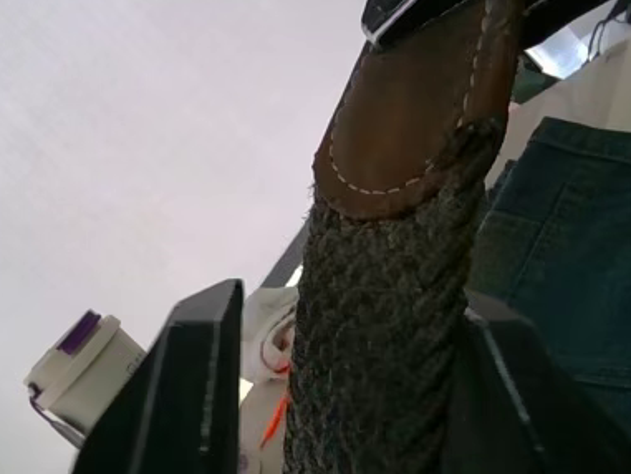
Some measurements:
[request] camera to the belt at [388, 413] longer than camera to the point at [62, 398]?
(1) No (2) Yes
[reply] 1
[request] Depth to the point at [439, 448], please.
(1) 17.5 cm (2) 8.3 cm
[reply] 2
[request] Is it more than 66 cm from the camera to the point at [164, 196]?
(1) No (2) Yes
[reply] 2
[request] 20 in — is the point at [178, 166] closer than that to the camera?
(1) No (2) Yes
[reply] 1
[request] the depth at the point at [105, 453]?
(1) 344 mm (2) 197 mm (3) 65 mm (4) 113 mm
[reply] 3
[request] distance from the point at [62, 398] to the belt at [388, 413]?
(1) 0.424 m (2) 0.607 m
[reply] 1
